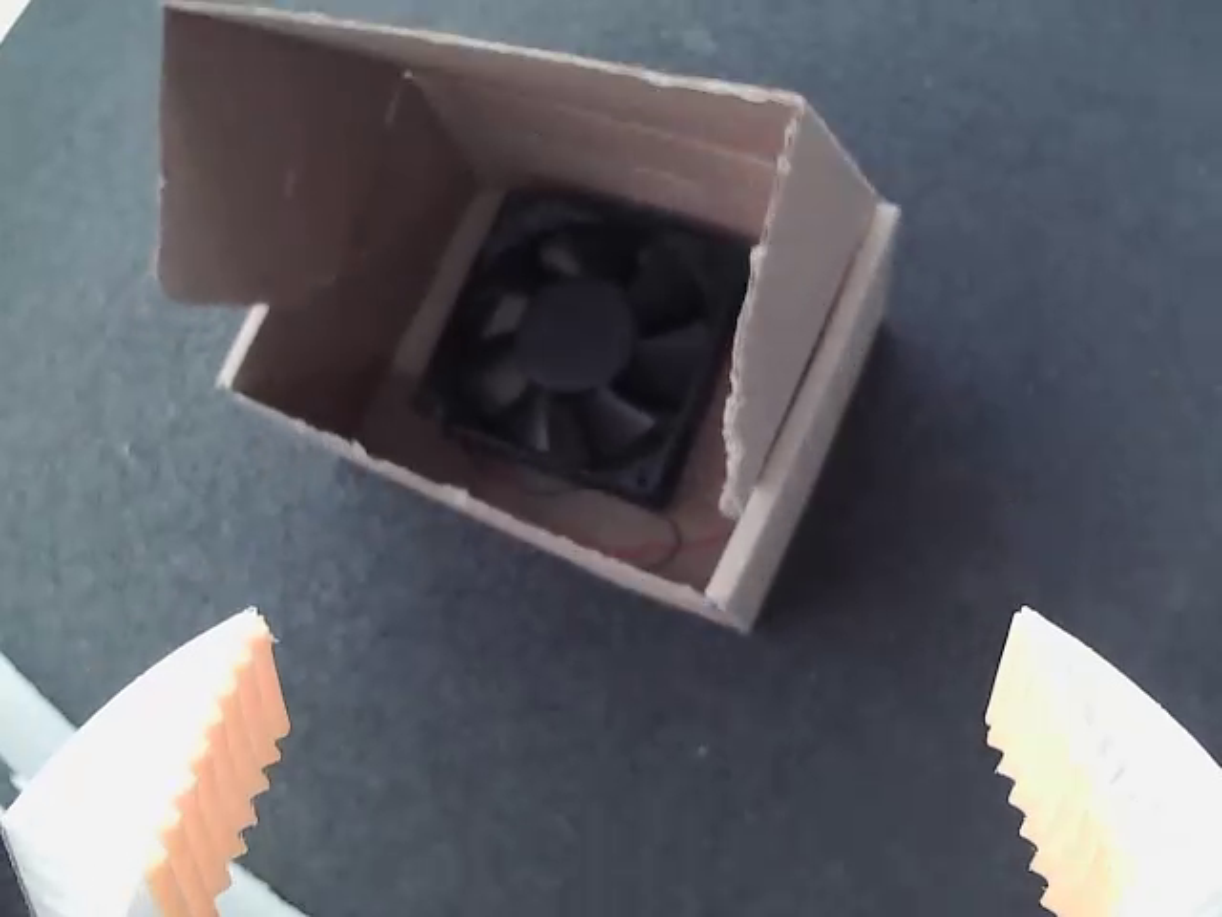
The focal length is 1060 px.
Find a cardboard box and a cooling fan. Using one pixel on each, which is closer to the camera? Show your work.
Cardboard box: at (340, 157), depth ≈ 32.0 cm
Cooling fan: at (579, 354), depth ≈ 36.9 cm
Compare the depths: 32.0 < 36.9
Closer: cardboard box
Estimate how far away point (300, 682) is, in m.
0.376
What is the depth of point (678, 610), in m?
0.356
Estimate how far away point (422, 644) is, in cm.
37.0
